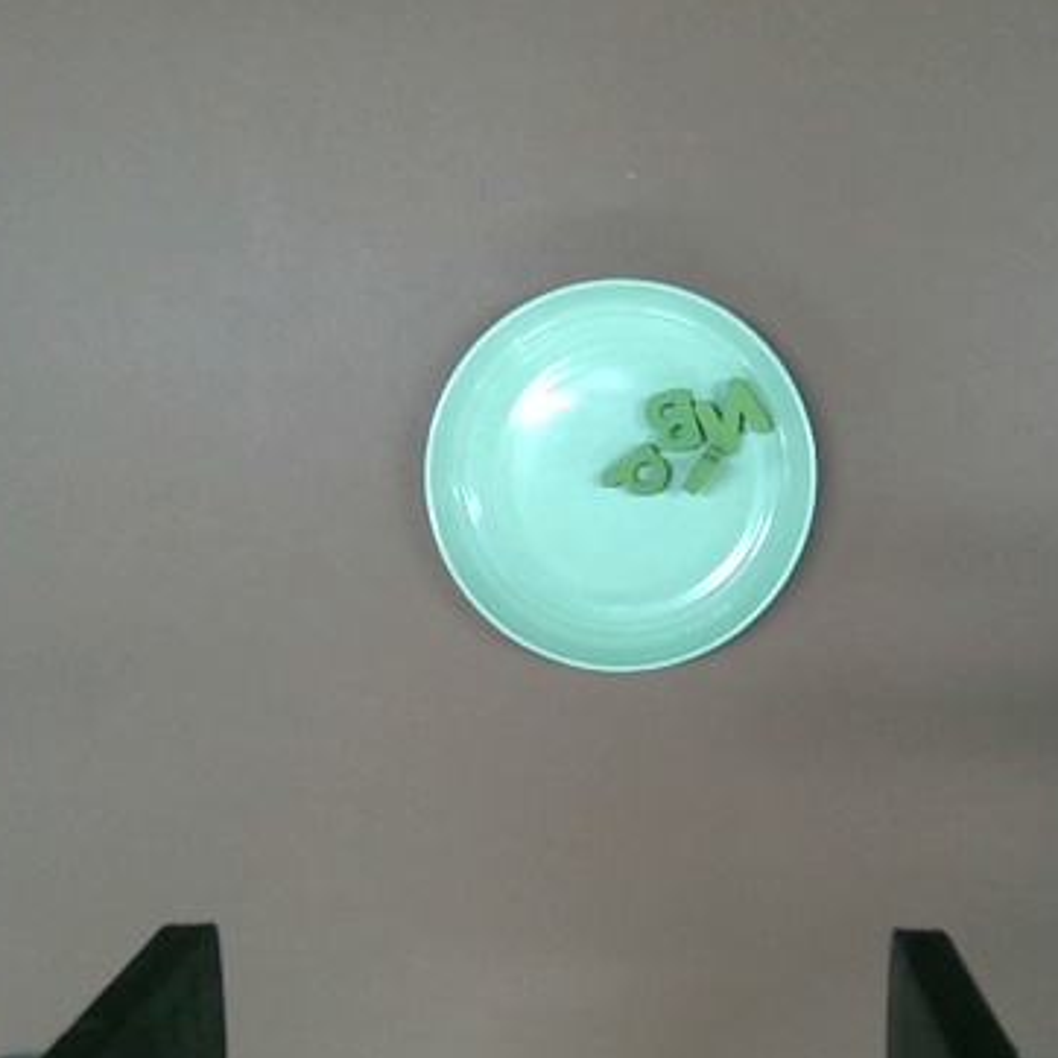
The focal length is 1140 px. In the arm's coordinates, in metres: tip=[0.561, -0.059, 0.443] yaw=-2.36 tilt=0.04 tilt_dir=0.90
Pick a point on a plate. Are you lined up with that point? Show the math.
Plate: pixel (606, 568)
Where the gripper would land: (641, 605)
Gap right in the image ~ -0.018 m
Gap up in the image ~ 0.020 m
Image right, in the arm's axes = (cos(yaw), sin(yaw)) = (cos(-2.36), sin(-2.36)) = (-0.710, -0.704)
Image up, in the arm's axes = (-sin(yaw), cos(yaw)) = (0.704, -0.710)
Move = gap right * image right + gap up * image up = -0.018 * (-0.710, -0.704) + 0.020 * (0.704, -0.710) = (0.027, -0.002) m
Goal = tip + move = (0.561, -0.059) + (0.027, -0.002) = (0.588, -0.061) m
Length of the move = sqrt(0.027**2 + (-0.002)**2) = 0.027 m
Lined up (within 0.02 m)? 0.027 >= 0.02, so no
